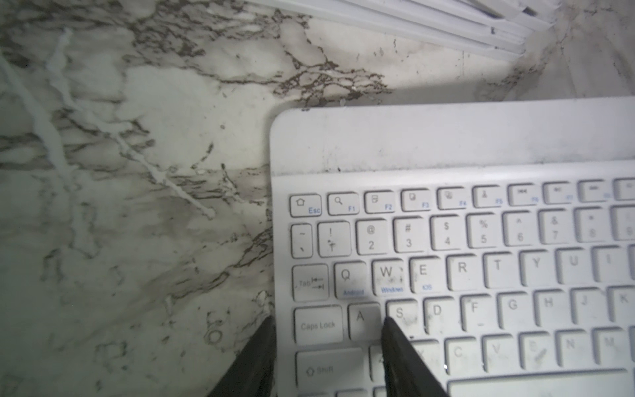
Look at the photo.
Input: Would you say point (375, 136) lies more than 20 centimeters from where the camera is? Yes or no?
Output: no
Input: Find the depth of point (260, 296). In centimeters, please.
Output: 9.1 centimeters from the camera.
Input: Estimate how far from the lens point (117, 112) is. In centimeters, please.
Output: 7.8 centimeters or so.
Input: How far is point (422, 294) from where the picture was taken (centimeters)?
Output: It's 9.0 centimeters away.
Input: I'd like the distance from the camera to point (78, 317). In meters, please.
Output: The depth is 0.072 meters.
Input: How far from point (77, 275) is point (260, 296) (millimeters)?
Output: Close to 59 millimeters.
